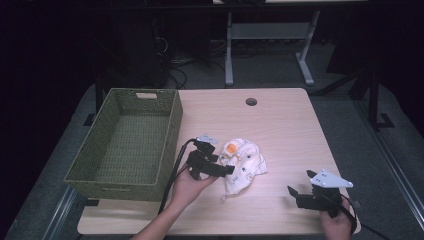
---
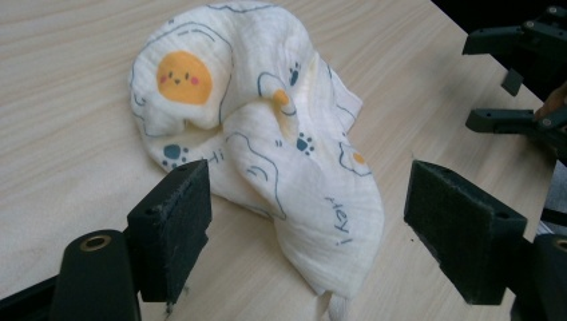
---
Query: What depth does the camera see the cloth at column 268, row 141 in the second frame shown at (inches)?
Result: 5.8
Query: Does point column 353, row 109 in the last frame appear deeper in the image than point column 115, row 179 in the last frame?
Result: Yes.
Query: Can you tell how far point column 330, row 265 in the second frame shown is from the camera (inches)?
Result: 6.2
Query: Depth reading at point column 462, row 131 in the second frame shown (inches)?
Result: 11.0
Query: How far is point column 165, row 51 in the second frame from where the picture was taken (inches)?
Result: 6.5
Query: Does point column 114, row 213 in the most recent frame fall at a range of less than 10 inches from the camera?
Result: Yes.
